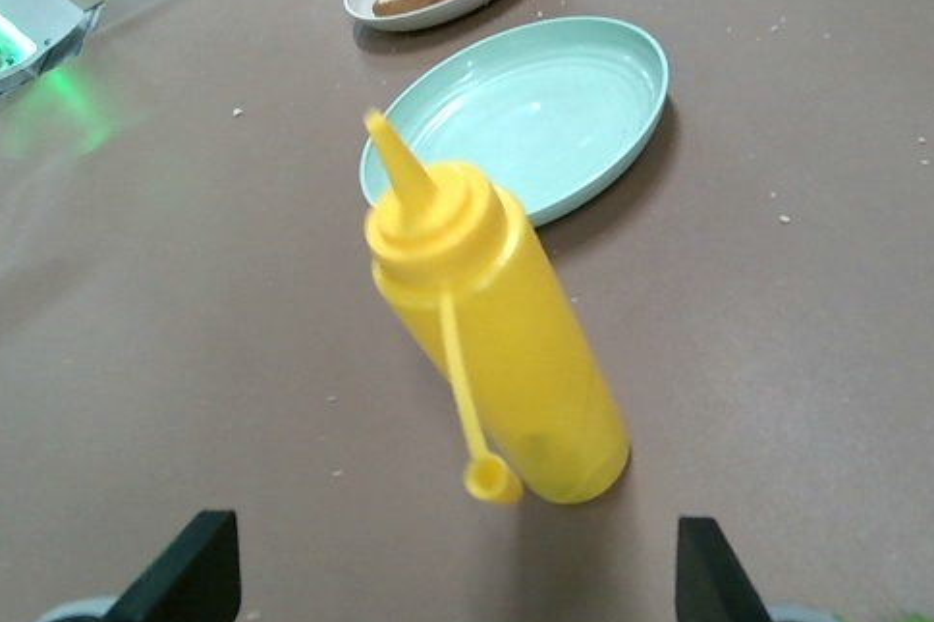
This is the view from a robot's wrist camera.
Tell me if the mint-green plate @ (550, 103) is on the left or right side of the fingertips as seen in the image.
Right
which direction in depth does the yellow squeeze bottle travel to get to the mint-green plate @ (550, 103): farther from the camera or closer to it?
Farther
Should the mint-green plate @ (550, 103) go down or up in the frame in order to reach the yellow squeeze bottle?
Down
